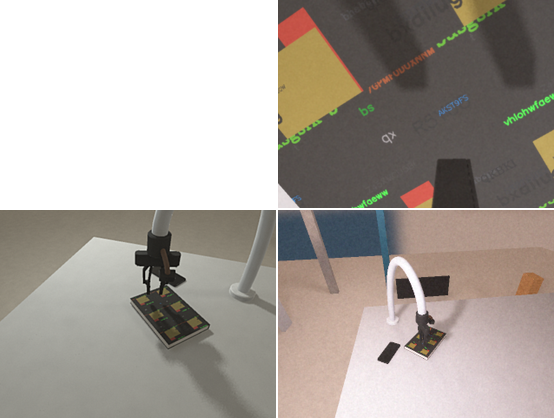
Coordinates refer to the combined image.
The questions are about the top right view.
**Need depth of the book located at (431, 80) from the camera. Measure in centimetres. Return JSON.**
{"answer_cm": 14.1}

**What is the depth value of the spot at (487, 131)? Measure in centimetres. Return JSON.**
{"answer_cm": 14.7}

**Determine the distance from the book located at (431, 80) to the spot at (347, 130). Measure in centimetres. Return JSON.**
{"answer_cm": 4.1}

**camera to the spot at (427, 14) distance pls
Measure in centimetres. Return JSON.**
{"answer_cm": 13.4}

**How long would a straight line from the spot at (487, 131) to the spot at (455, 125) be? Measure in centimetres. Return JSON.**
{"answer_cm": 1.4}

